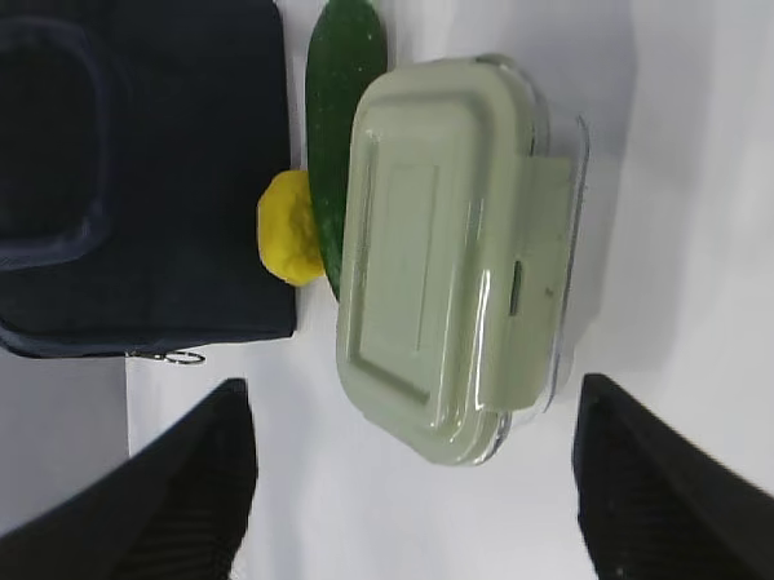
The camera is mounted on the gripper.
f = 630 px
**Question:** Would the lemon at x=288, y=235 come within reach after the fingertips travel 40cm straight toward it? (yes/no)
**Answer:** yes

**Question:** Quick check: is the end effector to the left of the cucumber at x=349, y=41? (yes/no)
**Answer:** no

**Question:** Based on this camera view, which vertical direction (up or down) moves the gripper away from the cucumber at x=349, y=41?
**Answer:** down

